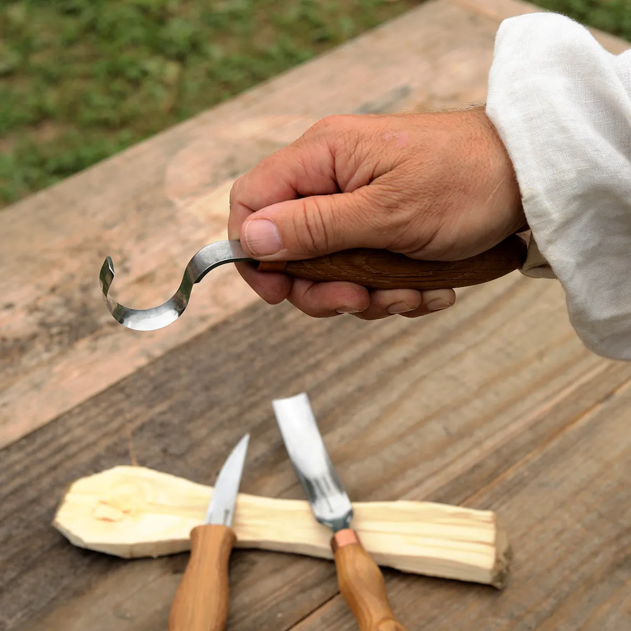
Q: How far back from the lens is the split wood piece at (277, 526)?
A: Around 51.1 cm.
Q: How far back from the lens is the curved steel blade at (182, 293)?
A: Around 44.8 cm.
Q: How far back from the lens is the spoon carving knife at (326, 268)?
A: Around 46.4 cm.
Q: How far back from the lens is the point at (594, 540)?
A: Around 51.1 cm.
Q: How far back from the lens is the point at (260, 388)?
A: Around 57.0 cm.
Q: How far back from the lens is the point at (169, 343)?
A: Around 59.0 cm.
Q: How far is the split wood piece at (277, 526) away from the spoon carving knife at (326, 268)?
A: Around 13.0 cm.
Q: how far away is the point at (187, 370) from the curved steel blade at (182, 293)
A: Around 13.5 cm.
